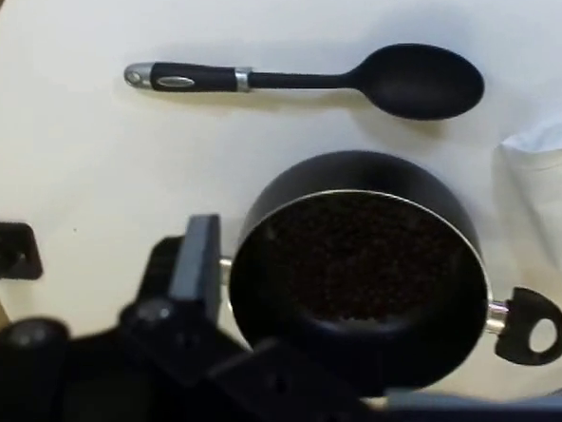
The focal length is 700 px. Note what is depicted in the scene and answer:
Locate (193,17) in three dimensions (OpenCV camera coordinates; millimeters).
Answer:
(-84, -185, 656)

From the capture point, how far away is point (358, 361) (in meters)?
0.76

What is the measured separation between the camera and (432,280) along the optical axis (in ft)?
2.43

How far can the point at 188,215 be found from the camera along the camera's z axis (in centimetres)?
78.0

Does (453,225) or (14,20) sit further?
(14,20)

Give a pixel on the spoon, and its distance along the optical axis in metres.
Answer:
(305,80), 0.638 metres

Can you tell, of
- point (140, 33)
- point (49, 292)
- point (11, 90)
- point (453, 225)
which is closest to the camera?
point (453, 225)

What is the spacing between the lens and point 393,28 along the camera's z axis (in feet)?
2.06

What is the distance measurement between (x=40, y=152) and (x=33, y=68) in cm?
10.0

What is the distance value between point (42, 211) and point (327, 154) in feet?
1.14

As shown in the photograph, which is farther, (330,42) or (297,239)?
(297,239)

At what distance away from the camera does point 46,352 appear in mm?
104

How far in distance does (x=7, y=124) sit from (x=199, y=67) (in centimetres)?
24.6

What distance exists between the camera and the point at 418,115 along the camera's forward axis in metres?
0.63

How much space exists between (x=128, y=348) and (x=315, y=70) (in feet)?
1.89

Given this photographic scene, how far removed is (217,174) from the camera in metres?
0.74

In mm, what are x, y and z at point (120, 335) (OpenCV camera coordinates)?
(-26, 20, 114)

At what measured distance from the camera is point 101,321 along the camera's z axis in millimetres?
889
